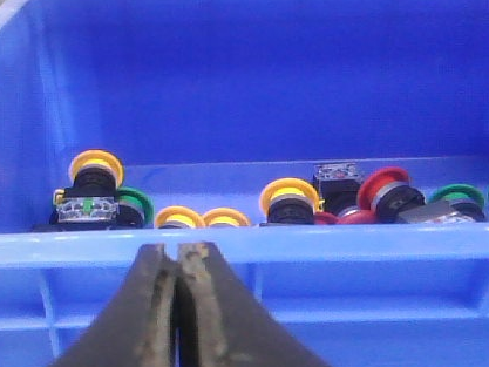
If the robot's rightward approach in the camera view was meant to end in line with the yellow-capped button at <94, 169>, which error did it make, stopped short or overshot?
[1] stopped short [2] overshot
[2] overshot
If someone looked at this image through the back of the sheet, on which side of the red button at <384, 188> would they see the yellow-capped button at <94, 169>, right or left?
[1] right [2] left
[1] right
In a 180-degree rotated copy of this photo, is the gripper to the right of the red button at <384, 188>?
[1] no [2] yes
[2] yes
